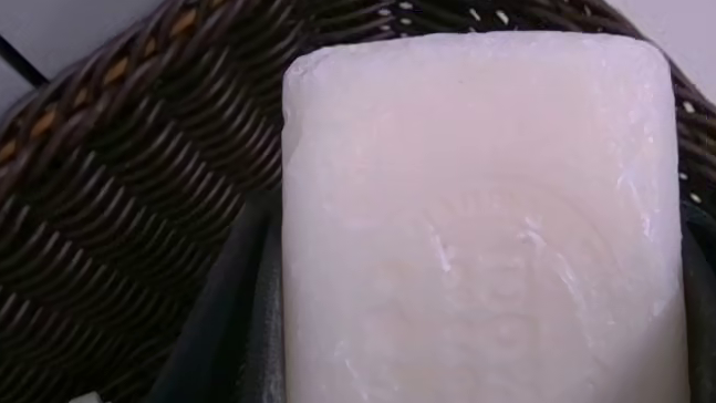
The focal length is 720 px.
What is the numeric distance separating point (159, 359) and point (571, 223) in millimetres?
188

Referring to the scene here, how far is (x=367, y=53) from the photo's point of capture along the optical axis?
0.11 m

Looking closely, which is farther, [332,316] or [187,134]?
[187,134]

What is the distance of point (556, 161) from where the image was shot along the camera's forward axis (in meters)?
0.10

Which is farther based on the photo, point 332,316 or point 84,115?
point 84,115

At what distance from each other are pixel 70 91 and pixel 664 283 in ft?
0.47

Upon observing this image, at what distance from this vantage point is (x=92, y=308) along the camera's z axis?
230 mm

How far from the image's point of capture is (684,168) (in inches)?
6.44

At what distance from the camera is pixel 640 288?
10.2 centimetres

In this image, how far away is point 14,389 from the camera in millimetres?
231

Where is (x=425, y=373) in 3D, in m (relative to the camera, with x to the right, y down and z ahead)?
(0.010, 0.025, 0.103)

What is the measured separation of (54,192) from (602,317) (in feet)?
0.48

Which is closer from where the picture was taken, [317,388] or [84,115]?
[317,388]

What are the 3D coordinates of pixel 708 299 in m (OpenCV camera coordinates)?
(0.051, 0.014, 0.098)

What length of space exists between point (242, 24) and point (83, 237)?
0.07m

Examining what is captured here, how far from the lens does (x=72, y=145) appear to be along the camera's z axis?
0.598 feet

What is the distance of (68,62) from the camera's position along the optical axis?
18.5 centimetres

